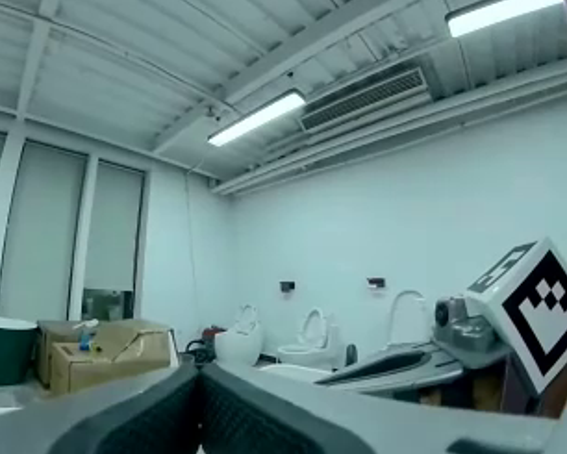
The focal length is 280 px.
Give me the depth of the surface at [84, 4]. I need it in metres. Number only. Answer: 1.4
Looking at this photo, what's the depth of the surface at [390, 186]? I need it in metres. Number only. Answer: 3.5
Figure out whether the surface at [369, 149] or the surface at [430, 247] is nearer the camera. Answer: surface at [430, 247]
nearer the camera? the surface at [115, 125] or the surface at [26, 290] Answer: surface at [26, 290]
